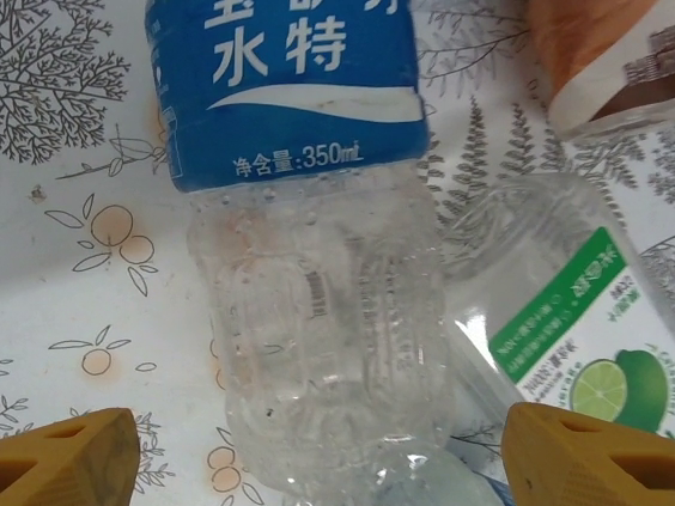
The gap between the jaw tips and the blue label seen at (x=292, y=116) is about 0.061 m.
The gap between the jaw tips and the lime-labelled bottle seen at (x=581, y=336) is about 0.092 m.
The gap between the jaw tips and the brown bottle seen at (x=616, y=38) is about 0.125 m.
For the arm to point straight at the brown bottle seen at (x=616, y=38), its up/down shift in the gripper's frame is 0.070 m up.
